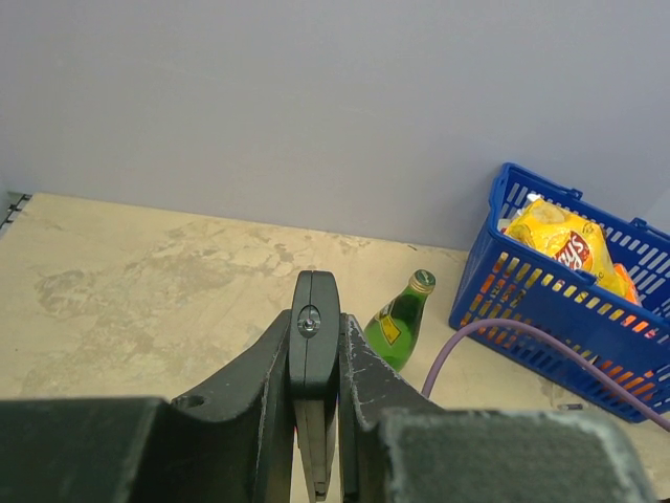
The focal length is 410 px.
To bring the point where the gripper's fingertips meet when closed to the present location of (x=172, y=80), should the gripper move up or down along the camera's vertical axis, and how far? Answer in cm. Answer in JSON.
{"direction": "up", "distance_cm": 27.0}

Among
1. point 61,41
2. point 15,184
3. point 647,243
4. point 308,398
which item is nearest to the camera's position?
point 308,398

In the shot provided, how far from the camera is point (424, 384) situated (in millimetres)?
563

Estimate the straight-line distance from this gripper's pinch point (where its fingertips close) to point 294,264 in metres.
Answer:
0.542

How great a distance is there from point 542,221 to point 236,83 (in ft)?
1.625

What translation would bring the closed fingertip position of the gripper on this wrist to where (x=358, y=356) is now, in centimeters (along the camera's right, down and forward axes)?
(1.2, 0.1, -4.7)

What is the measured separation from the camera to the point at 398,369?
1.687ft

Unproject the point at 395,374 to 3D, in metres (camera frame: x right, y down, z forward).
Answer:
(0.012, 0.026, 0.090)

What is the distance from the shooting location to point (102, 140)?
608mm

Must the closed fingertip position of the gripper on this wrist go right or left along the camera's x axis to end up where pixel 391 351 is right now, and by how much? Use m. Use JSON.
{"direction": "right", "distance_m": 0.067}

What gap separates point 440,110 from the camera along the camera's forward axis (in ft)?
2.164

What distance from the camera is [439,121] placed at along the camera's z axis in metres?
0.672

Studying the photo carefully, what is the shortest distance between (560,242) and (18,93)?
2.581 feet

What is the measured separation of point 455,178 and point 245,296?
0.431m

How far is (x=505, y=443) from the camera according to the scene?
31 millimetres

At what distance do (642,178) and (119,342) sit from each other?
967 millimetres

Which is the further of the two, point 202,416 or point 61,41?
point 61,41

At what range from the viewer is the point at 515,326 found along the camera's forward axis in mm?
609

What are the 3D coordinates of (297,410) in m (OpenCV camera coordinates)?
(-0.012, 0.041, 0.108)

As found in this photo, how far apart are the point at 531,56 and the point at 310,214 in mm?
439

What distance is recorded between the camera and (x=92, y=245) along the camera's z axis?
23.25 inches

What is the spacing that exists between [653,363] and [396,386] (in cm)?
63.7

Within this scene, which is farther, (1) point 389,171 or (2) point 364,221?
(2) point 364,221

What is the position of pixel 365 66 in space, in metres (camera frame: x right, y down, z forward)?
(0.036, -0.277, 0.598)

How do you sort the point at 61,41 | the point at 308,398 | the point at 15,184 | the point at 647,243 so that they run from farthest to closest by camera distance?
the point at 647,243 > the point at 15,184 > the point at 61,41 > the point at 308,398

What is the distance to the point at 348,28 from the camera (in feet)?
1.843

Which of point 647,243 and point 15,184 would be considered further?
point 647,243
